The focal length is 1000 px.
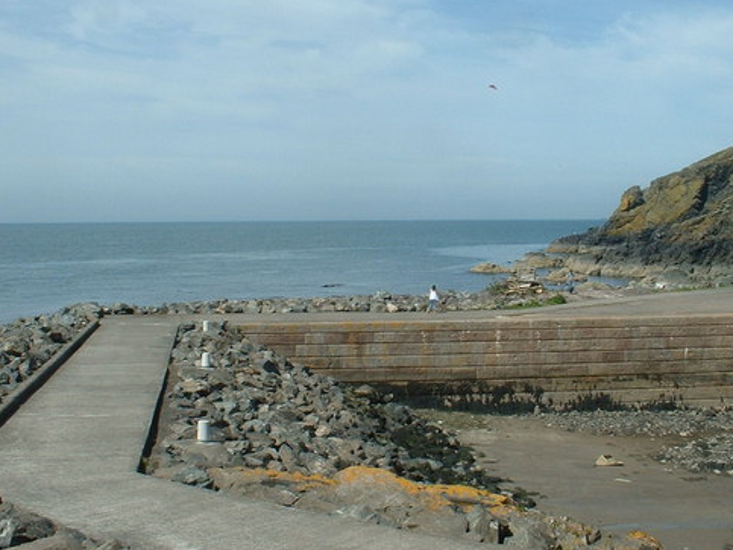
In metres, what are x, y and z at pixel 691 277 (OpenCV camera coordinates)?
(16.58, 0.12, 51.05)

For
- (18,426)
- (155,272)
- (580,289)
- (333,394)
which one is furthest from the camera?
(155,272)

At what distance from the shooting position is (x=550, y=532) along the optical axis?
6530 mm

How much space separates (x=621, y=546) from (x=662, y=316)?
1385 centimetres

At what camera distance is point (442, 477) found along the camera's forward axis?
1235cm

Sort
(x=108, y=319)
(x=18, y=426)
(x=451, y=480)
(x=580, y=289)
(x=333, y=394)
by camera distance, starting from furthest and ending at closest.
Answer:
(x=580, y=289) → (x=108, y=319) → (x=333, y=394) → (x=451, y=480) → (x=18, y=426)

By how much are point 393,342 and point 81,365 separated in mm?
6442

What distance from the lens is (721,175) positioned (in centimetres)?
7298

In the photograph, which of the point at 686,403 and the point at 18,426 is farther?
the point at 686,403

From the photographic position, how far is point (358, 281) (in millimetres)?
59164

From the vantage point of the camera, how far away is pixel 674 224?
68440 mm

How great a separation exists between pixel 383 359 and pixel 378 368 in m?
0.20

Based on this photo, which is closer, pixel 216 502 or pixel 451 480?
pixel 216 502

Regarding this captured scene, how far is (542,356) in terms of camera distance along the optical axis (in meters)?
19.2

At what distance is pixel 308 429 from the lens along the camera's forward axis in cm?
1226

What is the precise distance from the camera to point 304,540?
6101 millimetres

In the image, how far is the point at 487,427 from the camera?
57.6 ft

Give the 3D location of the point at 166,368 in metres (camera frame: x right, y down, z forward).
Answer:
(-2.85, 1.33, 14.26)

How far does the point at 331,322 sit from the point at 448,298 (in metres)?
14.9

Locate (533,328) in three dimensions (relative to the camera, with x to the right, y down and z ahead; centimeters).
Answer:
(320, 103, 1917)

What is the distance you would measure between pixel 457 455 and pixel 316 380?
341 centimetres

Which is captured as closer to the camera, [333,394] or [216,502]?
[216,502]

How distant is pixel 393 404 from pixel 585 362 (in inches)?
157
